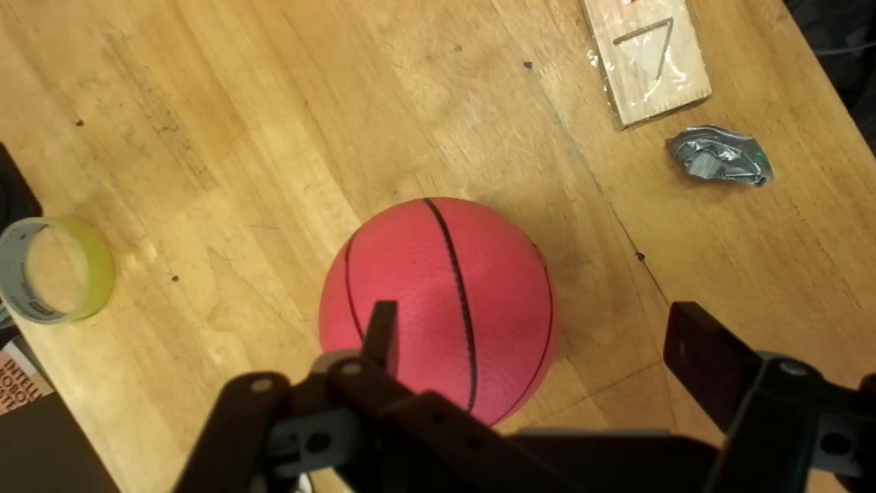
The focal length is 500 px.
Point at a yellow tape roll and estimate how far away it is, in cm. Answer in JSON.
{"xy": [98, 268], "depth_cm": 38.2}
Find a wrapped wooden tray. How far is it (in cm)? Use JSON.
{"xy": [660, 96], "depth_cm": 30.3}
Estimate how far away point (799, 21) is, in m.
1.076
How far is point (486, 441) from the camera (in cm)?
8.5
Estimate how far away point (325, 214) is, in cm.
36.2
